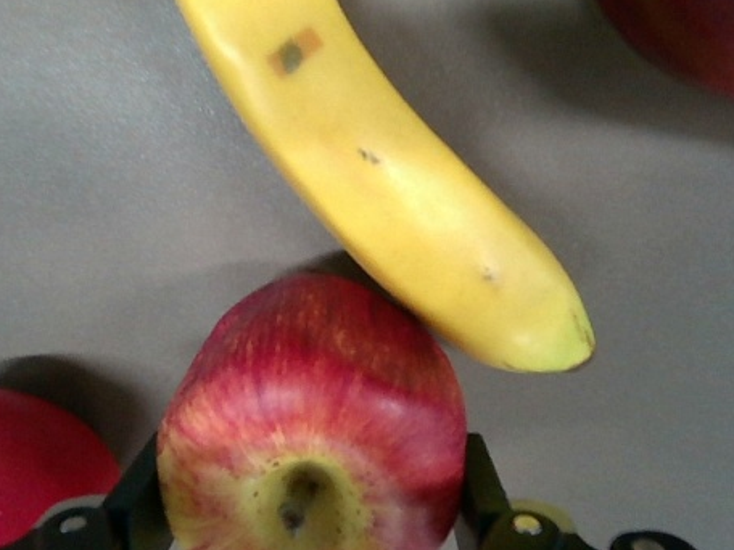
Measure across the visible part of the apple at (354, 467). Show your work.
True size: about 6.4 cm
Edges: (182, 382), (454, 517)
Apparent size = sqrt((454 - 182)^2 + (517 - 382)^2) = 304 px
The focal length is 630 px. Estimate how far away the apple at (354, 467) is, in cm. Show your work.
Depth = focal length * true size / apparent size = 630 * 6.4 / 304 = 13.3 cm
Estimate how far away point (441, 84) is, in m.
0.165
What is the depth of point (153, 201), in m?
0.178
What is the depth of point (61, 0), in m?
0.165
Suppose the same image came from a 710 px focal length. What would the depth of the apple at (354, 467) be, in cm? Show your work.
Depth = focal length * true size / apparent size = 710 * 6.4 / 304 = 14.9 cm
